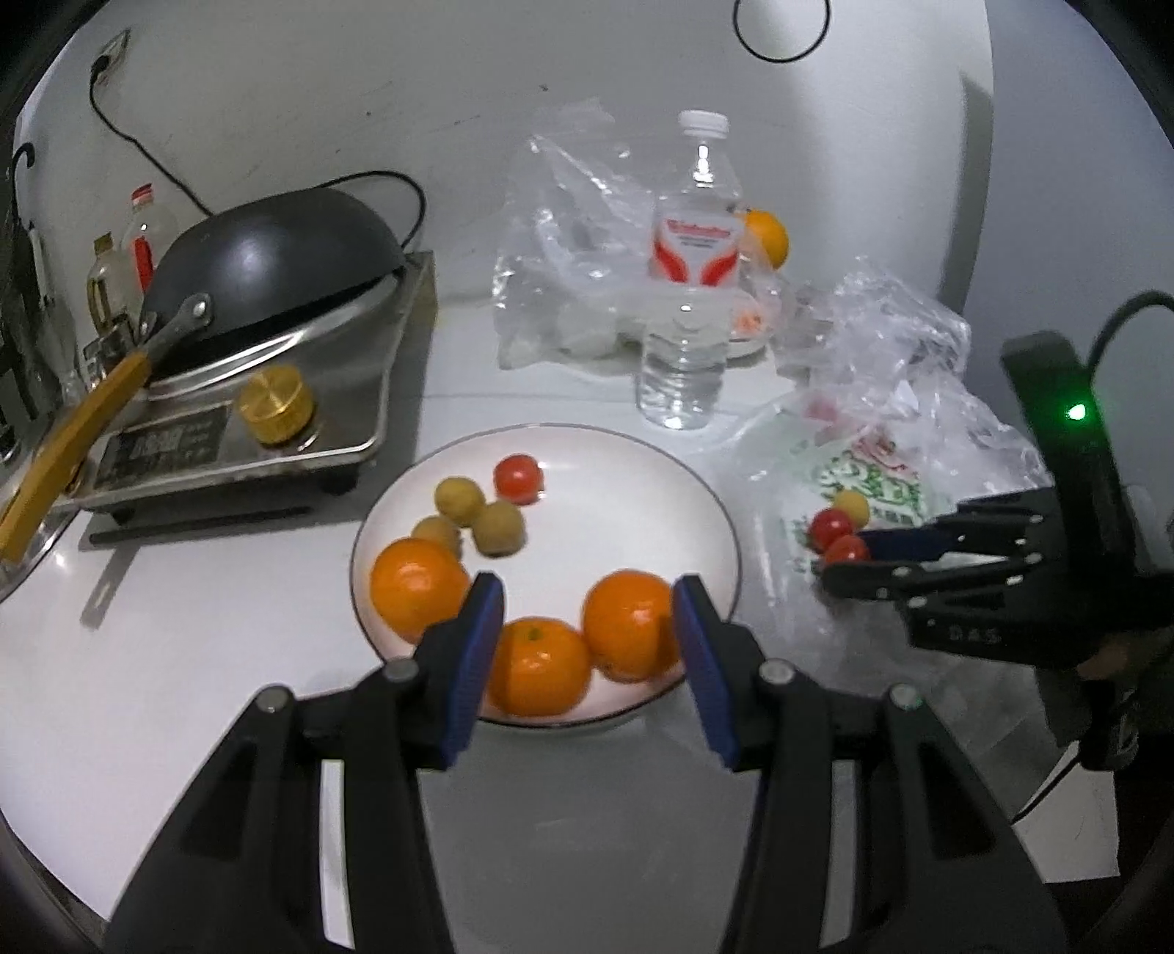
From the plate at (617, 505), in which camera directions and by how much does the printed plastic bag at (577, 293) lie? Left/right, up/down, forward/back please. [cm] Use signs: + is right and up and forward. -> [-2.3, +15.8, +8.4]
As seen in the frame, should the printed plastic bag at (577, 293) be carried up or down to reach the yellow-green fruit at (499, 531)? -> down
If the yellow-green fruit at (499, 531) stays put, does the printed plastic bag at (577, 293) need a nudge closer to the camera or farther from the camera to meet it? -> closer
For grasp planning: is the width of the yellow-green fruit at (499, 531) less than 5 cm? -> yes
